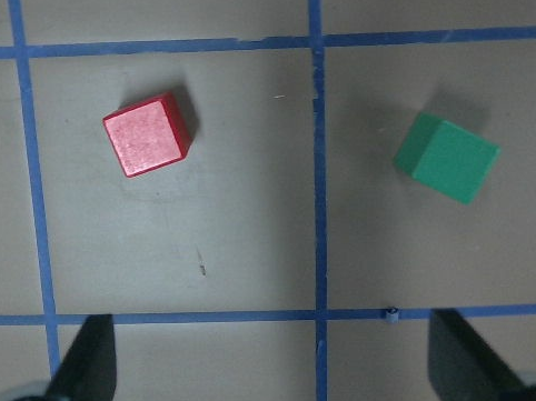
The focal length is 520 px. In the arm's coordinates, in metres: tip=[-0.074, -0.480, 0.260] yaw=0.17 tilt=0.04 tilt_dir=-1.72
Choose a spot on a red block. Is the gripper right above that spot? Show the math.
Red block: at (149, 136)
Going straight down, the gripper lands at: (248, 158)
Offset right in the image ≈ -0.073 m
Offset up in the image ≈ 0.029 m
Image right, in the arm's axes = (cos(yaw), sin(yaw)) = (cos(0.17), sin(0.17)) = (0.986, 0.169)
Image up, in the arm's axes = (-sin(yaw), cos(yaw)) = (-0.169, 0.986)
Move = offset right × image right + offset up × image up = -0.073 × (0.986, 0.169) + 0.029 × (-0.169, 0.986) = (-0.077, 0.016) m
New position = tip + move = (-0.074, -0.480) + (-0.077, 0.016) = (-0.151, -0.464) m
Distance to move = √((-0.077)² + 0.016²) = 0.079 m
Lined up (within 0.02 m)? 0.079 ≥ 0.02, so no
